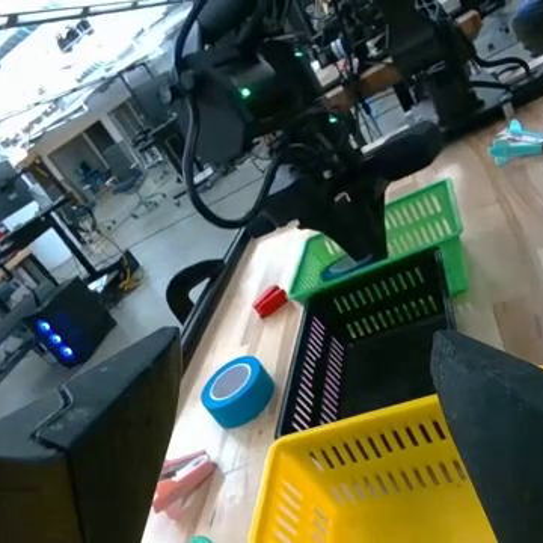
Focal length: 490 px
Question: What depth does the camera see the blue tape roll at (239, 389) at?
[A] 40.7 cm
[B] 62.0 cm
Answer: [A]

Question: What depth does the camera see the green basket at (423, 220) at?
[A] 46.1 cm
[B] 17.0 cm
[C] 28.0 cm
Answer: [A]

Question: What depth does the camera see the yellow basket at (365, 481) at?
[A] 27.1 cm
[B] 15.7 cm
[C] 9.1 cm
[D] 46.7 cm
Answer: [A]

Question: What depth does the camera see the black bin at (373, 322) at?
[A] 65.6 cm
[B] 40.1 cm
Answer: [B]

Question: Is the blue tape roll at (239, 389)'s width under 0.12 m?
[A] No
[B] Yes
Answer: [B]

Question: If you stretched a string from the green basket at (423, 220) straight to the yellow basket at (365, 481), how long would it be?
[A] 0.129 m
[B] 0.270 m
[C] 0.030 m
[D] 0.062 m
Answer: [B]

